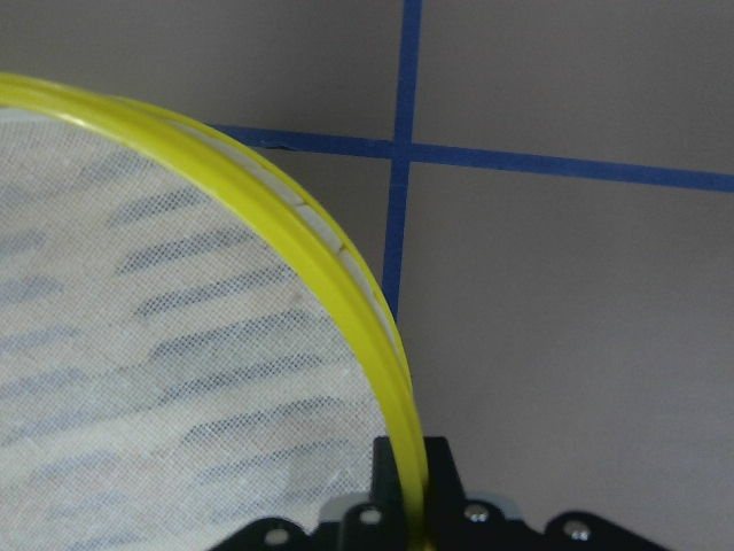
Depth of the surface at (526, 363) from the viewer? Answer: About 11.7 inches.
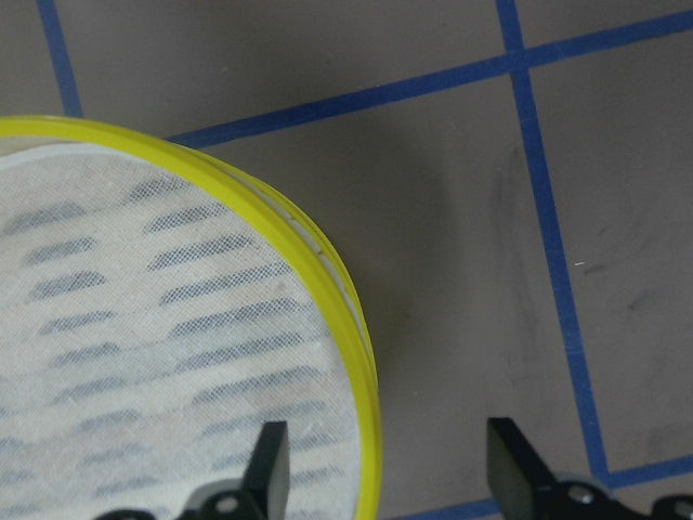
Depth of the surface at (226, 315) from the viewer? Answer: About 7.5 inches.
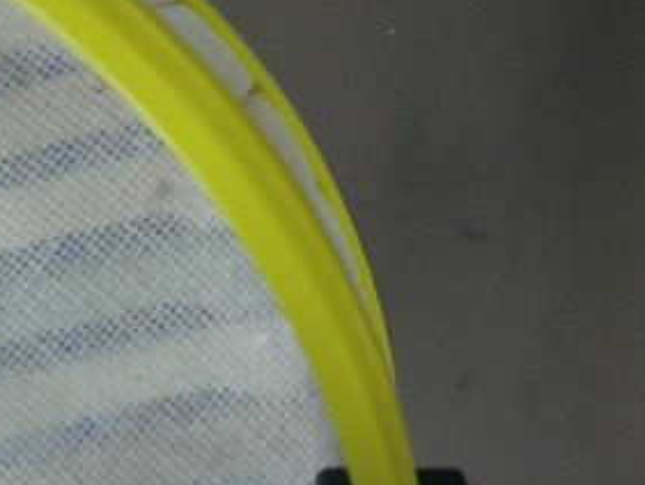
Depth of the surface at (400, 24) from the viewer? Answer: About 13.0 inches.
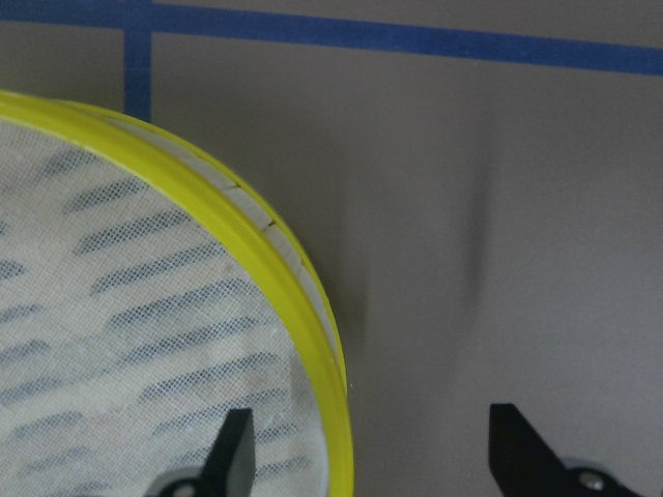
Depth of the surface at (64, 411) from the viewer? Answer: About 6.7 inches.
